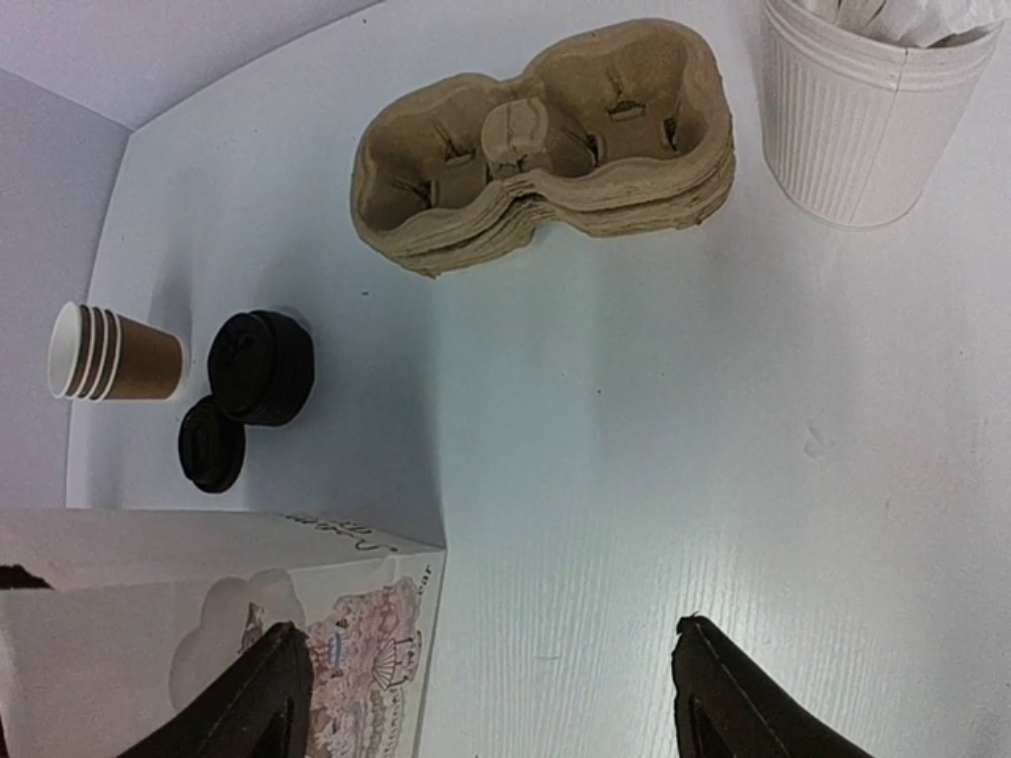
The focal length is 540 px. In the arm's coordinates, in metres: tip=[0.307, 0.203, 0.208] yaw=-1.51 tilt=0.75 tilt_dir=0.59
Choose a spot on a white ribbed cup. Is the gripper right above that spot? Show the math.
White ribbed cup: at (861, 103)
Going straight down, the gripper lands at: (657, 530)
Error right in the picture ~ 0.115 m
Error up in the picture ~ 0.165 m
Picture right, in the arm's axes = (cos(yaw), sin(yaw)) = (cos(-1.51), sin(-1.51)) = (0.061, -0.998)
Picture up, in the arm's axes = (-sin(yaw), cos(yaw)) = (0.998, 0.061)
Move = error right * picture right + error up * picture up = 0.115 * (0.061, -0.998) + 0.165 * (0.998, 0.061) = (0.172, -0.105) m
Goal = tip + move = (0.307, 0.203) + (0.172, -0.105) = (0.479, 0.098) m
Distance to move = sqrt(0.172**2 + (-0.105)**2) = 0.202 m
Lined up (within 0.02 m)? 0.202 >= 0.02, so no
